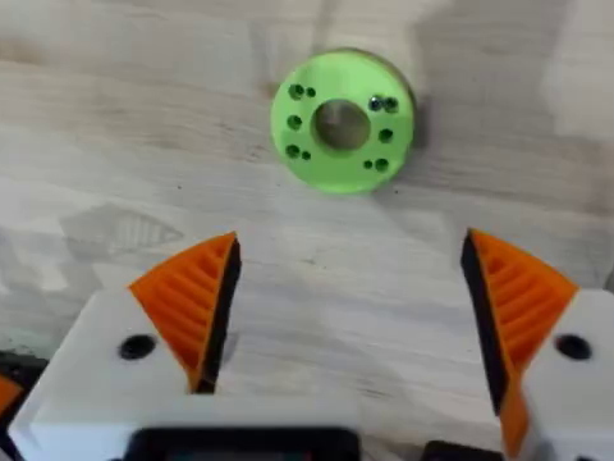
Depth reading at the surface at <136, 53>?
I'd say 31.4 centimetres.

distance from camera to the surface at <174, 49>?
30.7 centimetres or so.

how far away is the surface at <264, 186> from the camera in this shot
33.8 centimetres from the camera.

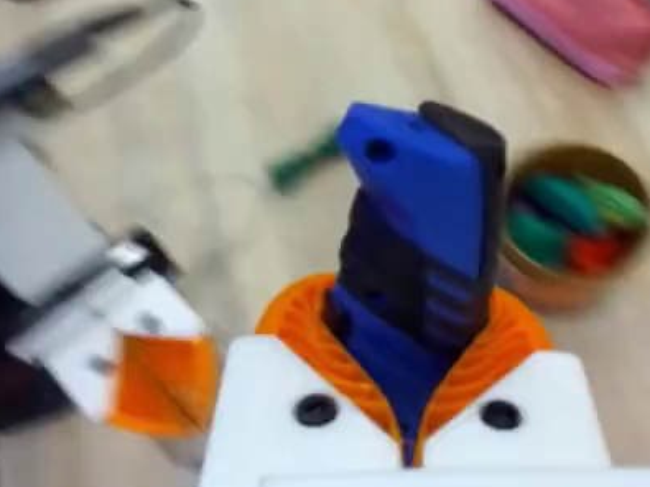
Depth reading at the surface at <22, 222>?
I'd say 35.7 centimetres.

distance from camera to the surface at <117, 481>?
51.5 centimetres or so.

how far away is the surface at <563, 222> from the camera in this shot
51.6 centimetres from the camera.

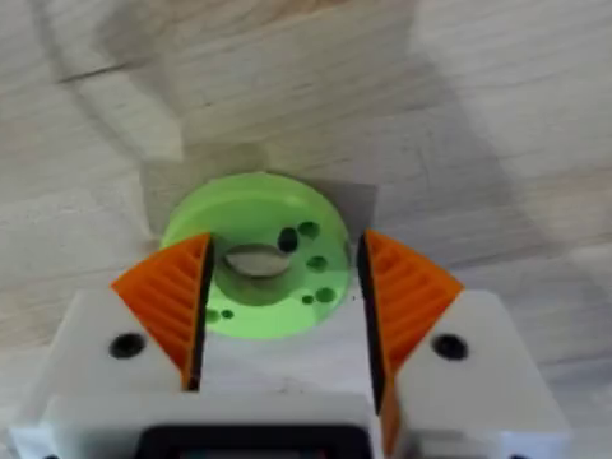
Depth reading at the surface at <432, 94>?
I'd say 18.8 centimetres.

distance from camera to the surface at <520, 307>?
26.0 centimetres or so.

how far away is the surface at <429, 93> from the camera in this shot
18.7 centimetres from the camera.

